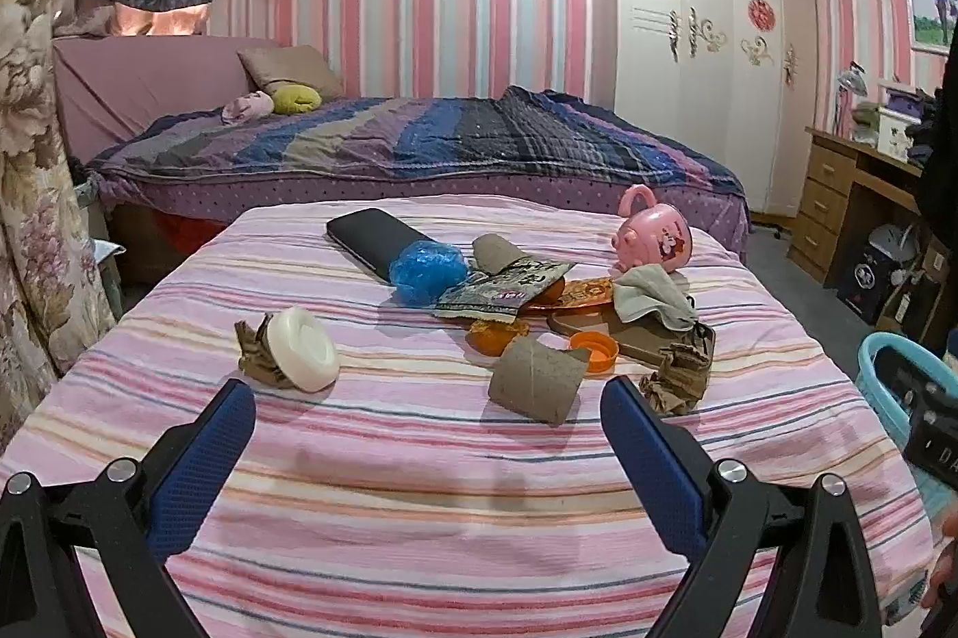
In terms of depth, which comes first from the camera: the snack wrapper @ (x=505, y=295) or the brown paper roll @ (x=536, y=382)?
When the snack wrapper @ (x=505, y=295) and the brown paper roll @ (x=536, y=382) are compared by distance to the camera, the closer is the brown paper roll.
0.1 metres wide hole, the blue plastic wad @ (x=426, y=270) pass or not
yes
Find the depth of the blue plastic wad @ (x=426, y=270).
The depth of the blue plastic wad @ (x=426, y=270) is 35.9 centimetres.
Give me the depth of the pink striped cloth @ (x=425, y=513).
The distance from the camera to the pink striped cloth @ (x=425, y=513) is 19.3 centimetres.
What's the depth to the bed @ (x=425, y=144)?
In camera coordinates, the bed @ (x=425, y=144) has a depth of 105.4 centimetres.
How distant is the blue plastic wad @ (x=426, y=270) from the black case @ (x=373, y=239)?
Between the black case @ (x=373, y=239) and the blue plastic wad @ (x=426, y=270), the distance is 13.4 centimetres.
